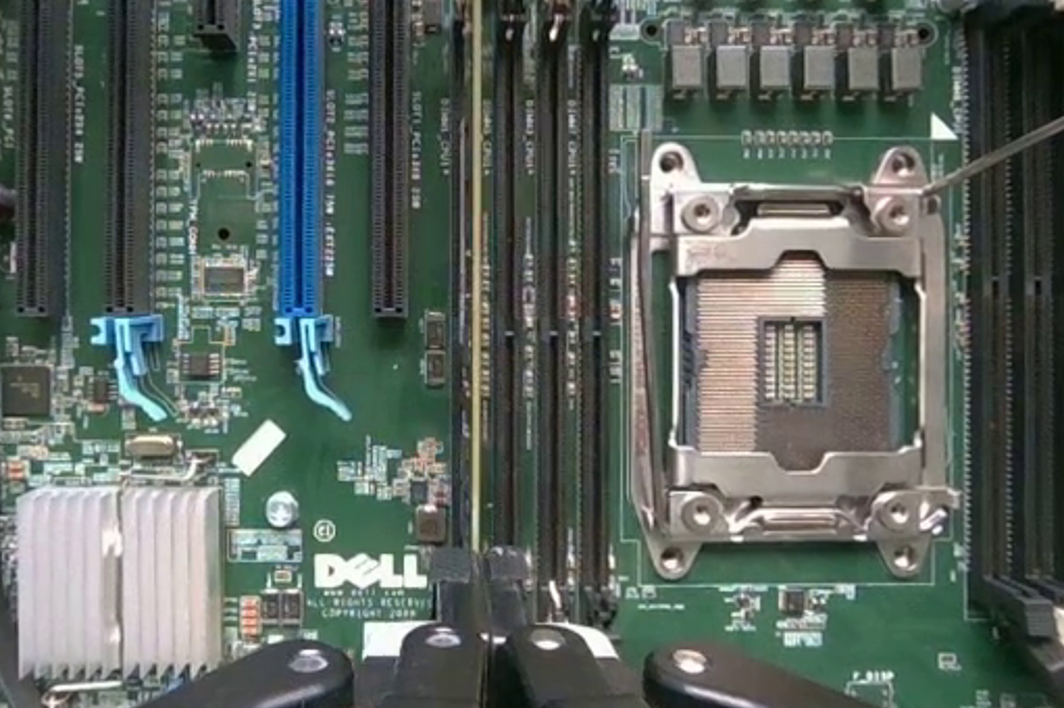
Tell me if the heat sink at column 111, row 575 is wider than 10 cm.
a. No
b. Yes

a

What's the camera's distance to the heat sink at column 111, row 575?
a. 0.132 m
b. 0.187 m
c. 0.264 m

b

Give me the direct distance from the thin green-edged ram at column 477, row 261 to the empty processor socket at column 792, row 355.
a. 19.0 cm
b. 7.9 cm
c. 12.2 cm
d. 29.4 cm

b

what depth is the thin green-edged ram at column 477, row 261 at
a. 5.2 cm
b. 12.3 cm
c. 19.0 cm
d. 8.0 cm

c

